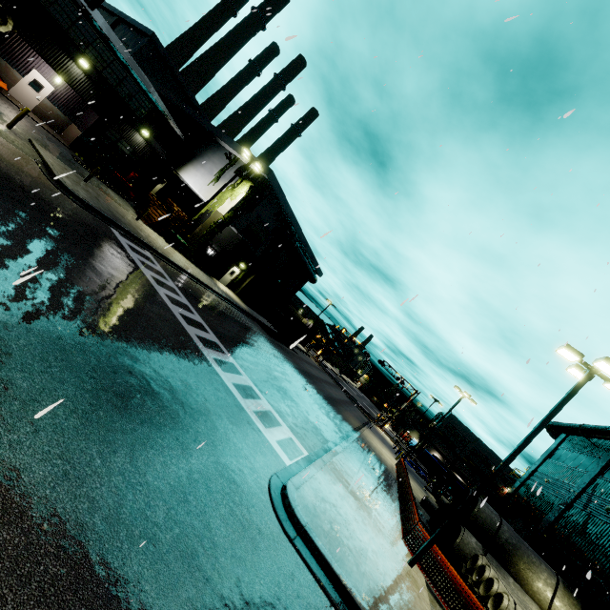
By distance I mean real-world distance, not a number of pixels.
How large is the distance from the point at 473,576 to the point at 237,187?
2932 cm

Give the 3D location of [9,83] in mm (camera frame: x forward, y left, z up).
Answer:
(21203, 20574, 15405)

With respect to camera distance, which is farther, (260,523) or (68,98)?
(68,98)

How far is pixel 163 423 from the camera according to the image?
6.52 metres

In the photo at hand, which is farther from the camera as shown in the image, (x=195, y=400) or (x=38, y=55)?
(x=38, y=55)

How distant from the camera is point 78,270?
9.02m

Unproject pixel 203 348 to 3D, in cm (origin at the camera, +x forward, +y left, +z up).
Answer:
(1246, 415, -177)

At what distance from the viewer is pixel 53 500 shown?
368 cm

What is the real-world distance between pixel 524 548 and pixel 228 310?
917 inches

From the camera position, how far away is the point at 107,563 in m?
3.60

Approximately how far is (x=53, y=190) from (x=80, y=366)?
37.7 feet

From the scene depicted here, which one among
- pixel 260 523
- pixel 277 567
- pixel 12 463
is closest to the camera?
pixel 12 463

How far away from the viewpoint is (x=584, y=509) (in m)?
20.8

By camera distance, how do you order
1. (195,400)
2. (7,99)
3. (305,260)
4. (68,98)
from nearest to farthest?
(195,400)
(7,99)
(68,98)
(305,260)

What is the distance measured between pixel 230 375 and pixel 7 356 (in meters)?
8.18

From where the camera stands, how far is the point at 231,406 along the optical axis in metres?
10.1

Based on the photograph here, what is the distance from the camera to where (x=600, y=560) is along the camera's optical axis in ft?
55.5

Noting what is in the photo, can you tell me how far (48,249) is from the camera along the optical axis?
8.54 meters

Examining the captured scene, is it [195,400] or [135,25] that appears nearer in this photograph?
[195,400]

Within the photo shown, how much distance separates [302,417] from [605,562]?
18.3 metres

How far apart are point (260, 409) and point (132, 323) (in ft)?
19.2

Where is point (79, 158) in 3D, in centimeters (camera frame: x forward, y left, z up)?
(2423, 1791, 1162)

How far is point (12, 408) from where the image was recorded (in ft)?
13.7
